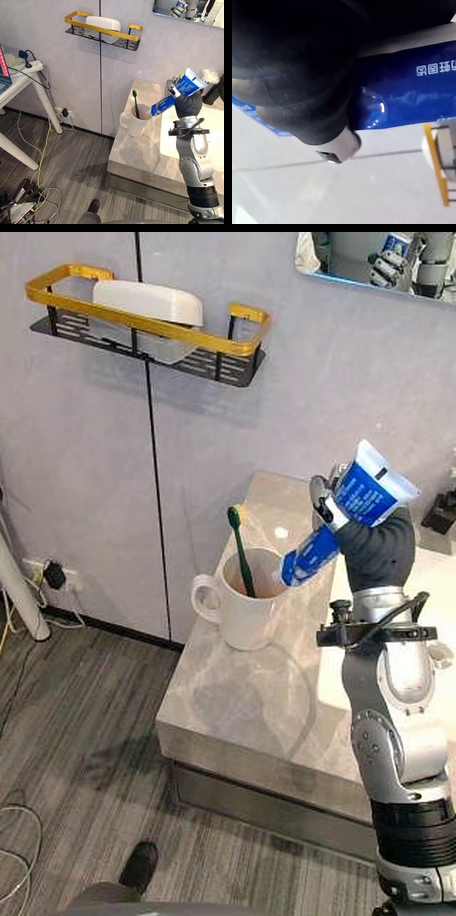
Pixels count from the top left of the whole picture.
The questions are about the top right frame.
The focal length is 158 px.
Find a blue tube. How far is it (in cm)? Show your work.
Position in the image: (449, 86)
Edge pixels: (439, 43), (451, 116)
Apparent size = √((451 − 439)² + (116 − 43)²) = 74 px
Real size ≈ 3.8 cm
Distance from the camera = focal length × real size / apparent size = 158 × 3.8 / 74 = 8.1 cm
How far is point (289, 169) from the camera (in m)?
0.668
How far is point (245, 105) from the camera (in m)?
0.087
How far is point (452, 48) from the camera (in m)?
0.078
